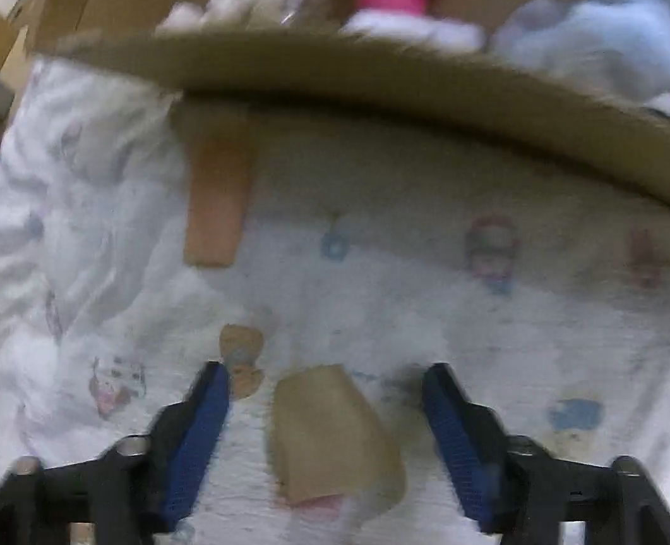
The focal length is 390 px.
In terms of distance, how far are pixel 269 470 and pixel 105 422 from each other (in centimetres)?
7.9

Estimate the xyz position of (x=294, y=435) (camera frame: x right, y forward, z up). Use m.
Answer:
(-0.014, 0.126, -0.056)

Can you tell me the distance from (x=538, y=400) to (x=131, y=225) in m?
0.175

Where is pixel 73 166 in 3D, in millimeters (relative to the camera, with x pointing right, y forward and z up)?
(-136, 164, 55)

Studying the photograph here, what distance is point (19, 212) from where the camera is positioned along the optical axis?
0.174 m

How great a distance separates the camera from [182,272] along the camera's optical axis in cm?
14.8

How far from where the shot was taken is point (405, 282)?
0.435 ft

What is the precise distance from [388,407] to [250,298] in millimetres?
64

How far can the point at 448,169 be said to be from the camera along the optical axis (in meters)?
0.134

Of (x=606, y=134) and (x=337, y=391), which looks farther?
(x=337, y=391)

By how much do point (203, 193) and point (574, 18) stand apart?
0.144 metres

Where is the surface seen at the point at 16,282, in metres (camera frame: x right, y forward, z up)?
(-0.188, 0.173, -0.006)

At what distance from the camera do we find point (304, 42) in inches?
2.74

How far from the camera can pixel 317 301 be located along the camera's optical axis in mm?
138

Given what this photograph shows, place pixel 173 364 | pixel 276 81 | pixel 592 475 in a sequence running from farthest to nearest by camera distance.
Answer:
pixel 173 364, pixel 276 81, pixel 592 475

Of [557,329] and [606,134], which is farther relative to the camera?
[557,329]

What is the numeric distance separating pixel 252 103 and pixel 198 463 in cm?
13.5

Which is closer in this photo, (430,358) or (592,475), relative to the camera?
(592,475)

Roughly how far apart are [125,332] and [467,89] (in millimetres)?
153

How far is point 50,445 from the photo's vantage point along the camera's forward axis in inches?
5.36

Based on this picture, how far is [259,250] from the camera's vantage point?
144mm

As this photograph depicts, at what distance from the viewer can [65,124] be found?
17.2 cm

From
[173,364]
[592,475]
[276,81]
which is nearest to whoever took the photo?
[592,475]
